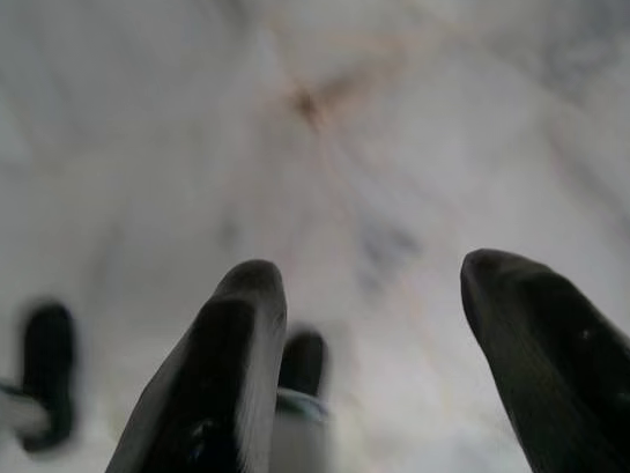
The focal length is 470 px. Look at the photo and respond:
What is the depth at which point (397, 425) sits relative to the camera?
1.969 feet

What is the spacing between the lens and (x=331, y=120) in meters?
0.65

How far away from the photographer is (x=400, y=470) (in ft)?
1.96

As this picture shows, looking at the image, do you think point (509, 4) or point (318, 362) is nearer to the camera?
point (318, 362)

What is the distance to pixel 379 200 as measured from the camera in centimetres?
63.1

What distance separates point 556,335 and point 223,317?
4.8cm

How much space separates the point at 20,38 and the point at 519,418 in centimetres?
99.6

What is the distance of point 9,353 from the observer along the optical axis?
2.054ft

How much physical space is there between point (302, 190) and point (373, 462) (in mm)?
362

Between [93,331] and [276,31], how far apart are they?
1.627 ft

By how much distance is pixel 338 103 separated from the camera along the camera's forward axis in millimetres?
653

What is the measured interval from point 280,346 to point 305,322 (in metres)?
0.52

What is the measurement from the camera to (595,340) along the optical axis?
0.06 m

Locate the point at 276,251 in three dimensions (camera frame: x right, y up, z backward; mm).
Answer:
(-50, -20, -626)

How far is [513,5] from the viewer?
76.7 cm

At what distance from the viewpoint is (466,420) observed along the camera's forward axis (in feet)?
1.97

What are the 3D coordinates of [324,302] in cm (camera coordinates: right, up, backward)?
(1.2, -8.6, -61.5)

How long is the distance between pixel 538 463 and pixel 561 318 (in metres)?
0.03

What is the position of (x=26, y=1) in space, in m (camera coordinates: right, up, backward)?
(-0.511, 0.416, -0.826)
